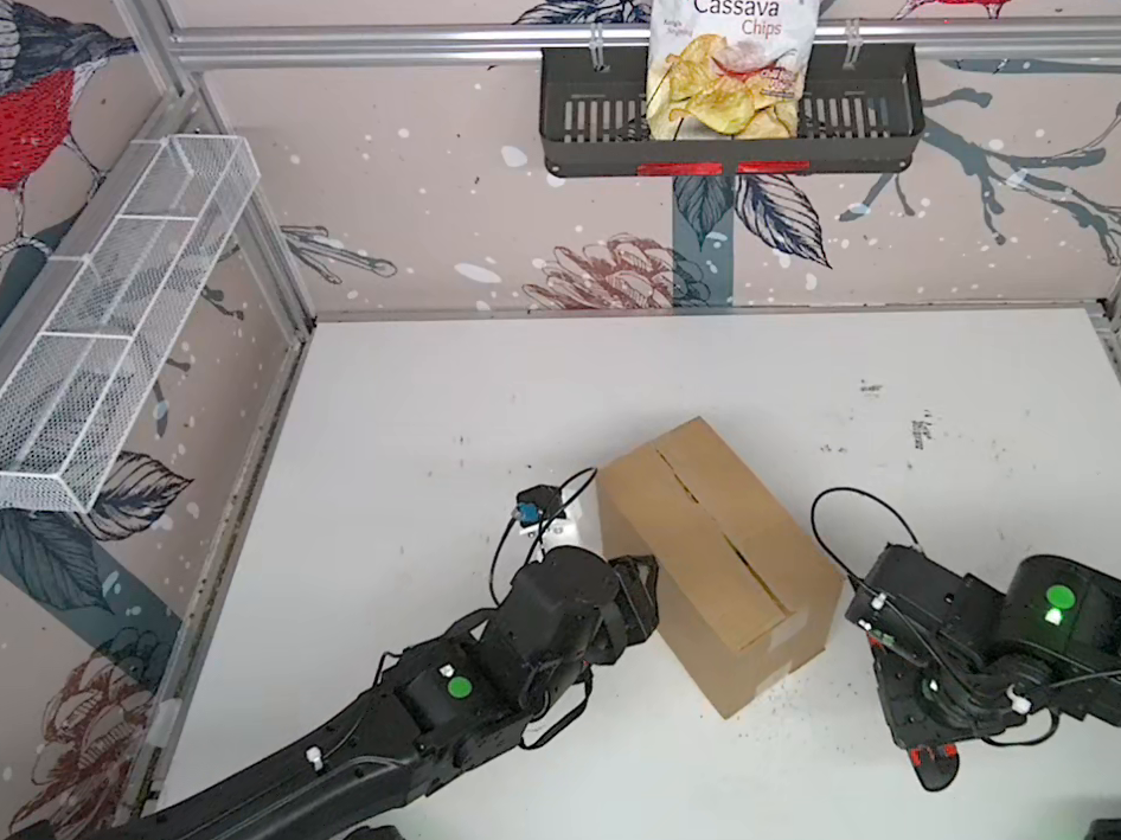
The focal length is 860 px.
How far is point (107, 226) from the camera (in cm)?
81.6
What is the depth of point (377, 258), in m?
1.214
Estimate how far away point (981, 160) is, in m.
1.105
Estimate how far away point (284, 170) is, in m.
1.091
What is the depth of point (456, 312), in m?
1.266
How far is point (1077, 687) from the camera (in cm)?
48.0
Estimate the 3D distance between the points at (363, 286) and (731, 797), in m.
0.840
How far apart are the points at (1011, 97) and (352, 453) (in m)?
0.920
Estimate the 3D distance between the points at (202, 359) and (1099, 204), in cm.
116.3
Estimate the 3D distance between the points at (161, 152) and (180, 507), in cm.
39.9
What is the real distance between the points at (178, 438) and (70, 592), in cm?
22.3
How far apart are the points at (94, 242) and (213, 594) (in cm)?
43.8
